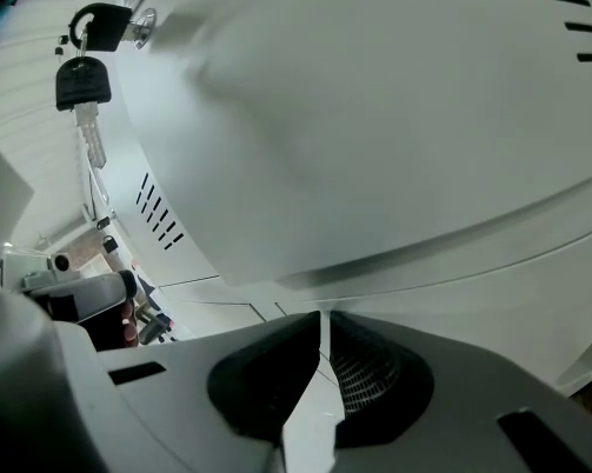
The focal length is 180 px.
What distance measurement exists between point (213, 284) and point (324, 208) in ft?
0.457

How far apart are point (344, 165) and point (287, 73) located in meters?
0.030

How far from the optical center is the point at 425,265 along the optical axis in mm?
60

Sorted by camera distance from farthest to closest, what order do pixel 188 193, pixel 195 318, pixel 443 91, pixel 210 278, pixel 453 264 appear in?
pixel 195 318 > pixel 210 278 > pixel 188 193 > pixel 453 264 > pixel 443 91

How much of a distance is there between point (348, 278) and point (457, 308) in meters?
0.059

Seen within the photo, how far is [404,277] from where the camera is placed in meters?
0.067

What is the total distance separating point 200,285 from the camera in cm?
17.1

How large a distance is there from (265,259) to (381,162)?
0.058m

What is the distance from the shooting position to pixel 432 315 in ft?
0.236

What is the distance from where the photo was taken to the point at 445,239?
5.1 centimetres

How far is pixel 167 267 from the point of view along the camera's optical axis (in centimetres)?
19.9

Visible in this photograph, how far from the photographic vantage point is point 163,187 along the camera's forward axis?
83 millimetres

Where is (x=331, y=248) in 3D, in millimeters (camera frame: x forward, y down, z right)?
(61, 4, 12)

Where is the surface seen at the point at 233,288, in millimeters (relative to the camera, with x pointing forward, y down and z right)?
(139, 42, -50)

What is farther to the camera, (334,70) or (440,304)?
(440,304)

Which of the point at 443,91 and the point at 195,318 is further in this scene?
the point at 195,318

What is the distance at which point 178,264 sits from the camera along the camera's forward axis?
0.173 meters

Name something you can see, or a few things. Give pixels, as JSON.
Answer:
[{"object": "key", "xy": [81, 85]}]
